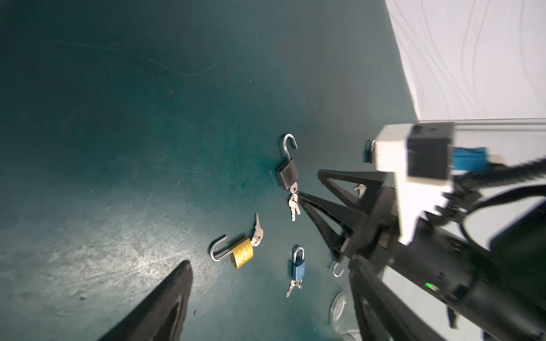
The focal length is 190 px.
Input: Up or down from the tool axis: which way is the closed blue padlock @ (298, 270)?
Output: Down.
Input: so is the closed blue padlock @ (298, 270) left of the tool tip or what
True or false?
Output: False.
